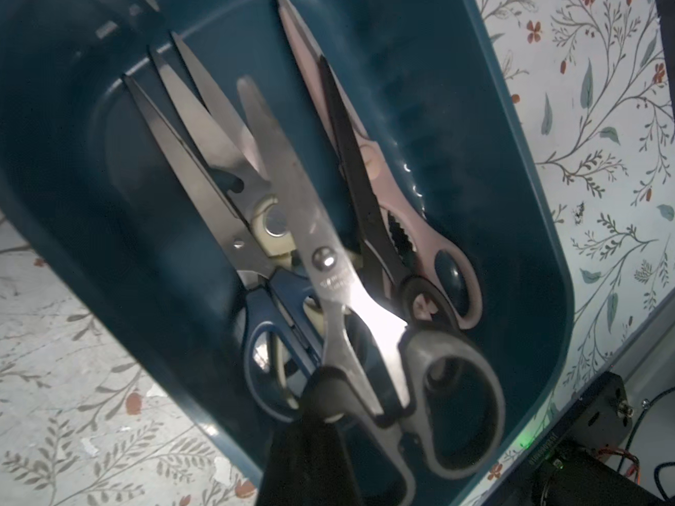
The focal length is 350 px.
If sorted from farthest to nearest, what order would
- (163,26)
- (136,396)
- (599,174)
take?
(599,174) > (136,396) > (163,26)

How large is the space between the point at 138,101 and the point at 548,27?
25.9 cm

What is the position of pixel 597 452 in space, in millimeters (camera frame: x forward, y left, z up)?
(330, -224, -163)

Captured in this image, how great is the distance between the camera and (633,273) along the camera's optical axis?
1.086 ft

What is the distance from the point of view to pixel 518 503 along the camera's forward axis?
0.29 m

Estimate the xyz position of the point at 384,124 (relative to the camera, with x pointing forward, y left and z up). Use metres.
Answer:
(0.186, -0.024, 0.064)

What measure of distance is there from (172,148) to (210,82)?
1.26 inches

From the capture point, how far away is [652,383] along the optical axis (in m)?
0.37

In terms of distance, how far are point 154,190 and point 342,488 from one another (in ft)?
0.43

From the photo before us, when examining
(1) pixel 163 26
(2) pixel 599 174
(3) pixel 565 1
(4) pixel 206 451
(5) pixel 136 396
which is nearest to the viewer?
(1) pixel 163 26

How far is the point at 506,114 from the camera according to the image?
14.5 cm

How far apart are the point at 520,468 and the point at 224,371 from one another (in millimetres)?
270

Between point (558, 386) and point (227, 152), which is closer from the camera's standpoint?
point (227, 152)

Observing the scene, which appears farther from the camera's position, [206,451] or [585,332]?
[585,332]

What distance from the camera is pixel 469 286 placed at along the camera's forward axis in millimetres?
205

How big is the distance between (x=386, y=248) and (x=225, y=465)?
5.52 inches

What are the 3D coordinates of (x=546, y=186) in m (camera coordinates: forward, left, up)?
(0.266, -0.149, 0.045)

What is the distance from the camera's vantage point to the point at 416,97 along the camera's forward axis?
0.17 m

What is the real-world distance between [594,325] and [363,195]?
0.27 meters

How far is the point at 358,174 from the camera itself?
0.16m

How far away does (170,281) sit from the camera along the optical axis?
0.497 ft

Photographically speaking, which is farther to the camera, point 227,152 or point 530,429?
point 530,429

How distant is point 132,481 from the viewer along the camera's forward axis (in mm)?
164
